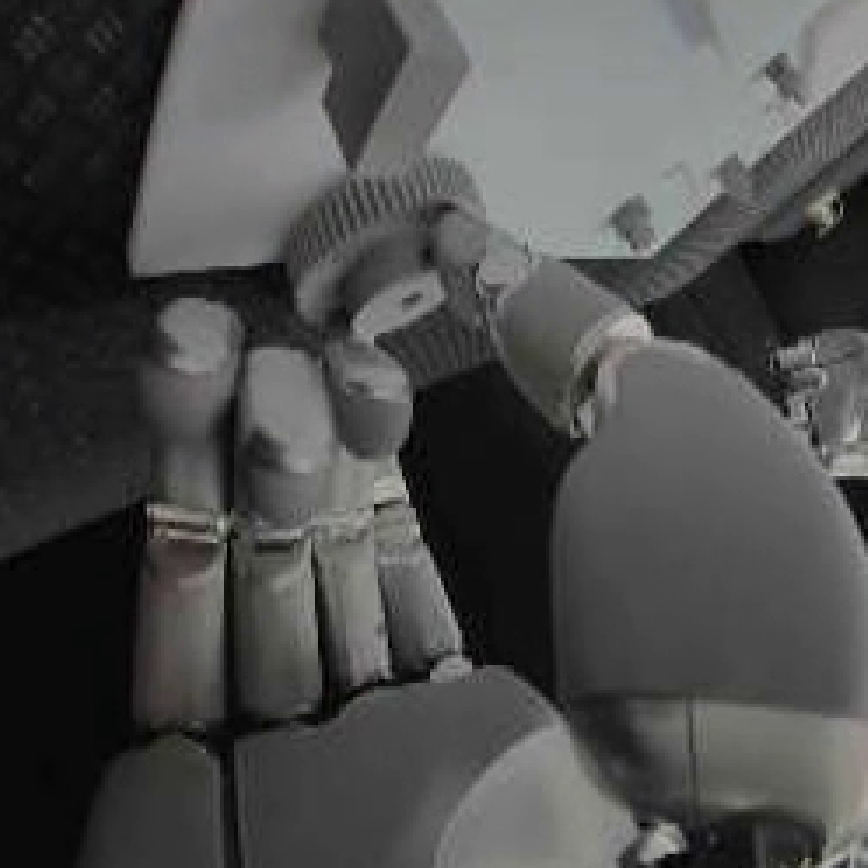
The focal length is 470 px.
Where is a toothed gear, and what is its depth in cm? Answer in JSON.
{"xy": [355, 218], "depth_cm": 10.7}
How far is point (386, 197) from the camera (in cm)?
10.9
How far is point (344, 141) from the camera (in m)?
0.069
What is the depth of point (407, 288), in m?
0.122
